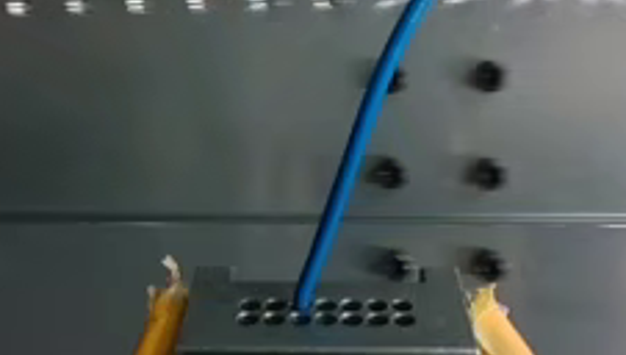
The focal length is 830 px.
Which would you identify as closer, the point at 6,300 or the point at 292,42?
the point at 292,42

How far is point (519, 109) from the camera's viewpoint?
257 mm

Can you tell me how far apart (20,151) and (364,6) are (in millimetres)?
124

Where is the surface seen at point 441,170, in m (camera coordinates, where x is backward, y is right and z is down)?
(-0.263, 0.041, -0.002)

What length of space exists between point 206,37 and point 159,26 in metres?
0.016

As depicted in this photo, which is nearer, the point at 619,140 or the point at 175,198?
the point at 619,140

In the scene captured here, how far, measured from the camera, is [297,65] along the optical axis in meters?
0.263

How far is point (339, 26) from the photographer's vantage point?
10.22 inches

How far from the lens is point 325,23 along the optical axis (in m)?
0.260

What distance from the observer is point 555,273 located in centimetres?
26.4

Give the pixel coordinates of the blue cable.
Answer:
(375, 106)

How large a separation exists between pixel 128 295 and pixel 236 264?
0.040 m

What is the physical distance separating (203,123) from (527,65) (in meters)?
0.103

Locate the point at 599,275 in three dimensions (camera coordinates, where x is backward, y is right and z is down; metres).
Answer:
(-0.263, 0.090, 0.031)

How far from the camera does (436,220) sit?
26.6cm

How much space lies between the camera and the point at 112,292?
0.934 ft

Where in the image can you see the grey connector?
(328, 331)

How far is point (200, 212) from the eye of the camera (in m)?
0.276

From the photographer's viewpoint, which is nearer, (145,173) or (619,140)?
(619,140)
